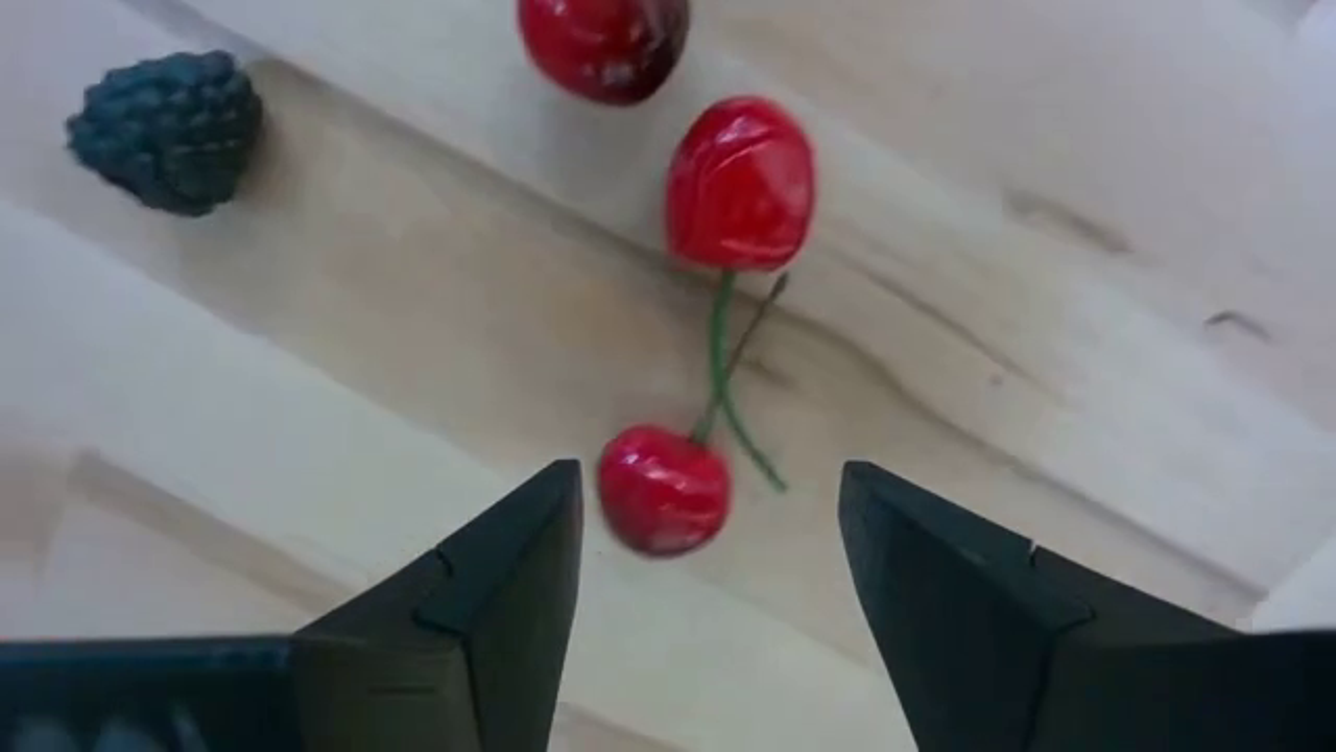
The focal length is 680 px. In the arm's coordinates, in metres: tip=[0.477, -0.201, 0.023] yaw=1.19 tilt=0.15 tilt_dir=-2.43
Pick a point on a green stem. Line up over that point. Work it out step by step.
Green stem: pixel (719, 360)
Where the gripper would land: (734, 464)
Offset right in the image ~ -0.004 m
Offset up in the image ~ 0.017 m
Image right, in the arm's axes = (cos(yaw), sin(yaw)) = (cos(1.19), sin(1.19)) = (0.372, 0.928)
Image up, in the arm's axes = (-sin(yaw), cos(yaw)) = (-0.928, 0.372)
Move = offset right * image right + offset up * image up = -0.004 * (0.372, 0.928) + 0.017 * (-0.928, 0.372) = (-0.017, 0.003) m
Goal = tip + move = (0.477, -0.201) + (-0.017, 0.003) = (0.460, -0.198) m
Length of the move = sqrt((-0.017)**2 + 0.003**2) = 0.017 m
Lined up to begin with (within 0.02 m)? 0.017 < 0.02, so yes
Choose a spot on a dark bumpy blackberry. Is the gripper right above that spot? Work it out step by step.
Dark bumpy blackberry: pixel (170, 128)
Where the gripper would land: (734, 464)
Offset right in the image ~ -0.086 m
Offset up in the image ~ 0.056 m
Image right, in the arm's axes = (cos(yaw), sin(yaw)) = (cos(1.19), sin(1.19)) = (0.372, 0.928)
Image up, in the arm's axes = (-sin(yaw), cos(yaw)) = (-0.928, 0.372)
Move = offset right * image right + offset up * image up = -0.086 * (0.372, 0.928) + 0.056 * (-0.928, 0.372) = (-0.084, -0.059) m
Goal = tip + move = (0.477, -0.201) + (-0.084, -0.059) = (0.393, -0.260) m
Length of the move = sqrt((-0.084)**2 + (-0.059)**2) = 0.103 m
Lined up (within 0.02 m)? 0.103 >= 0.02, so no
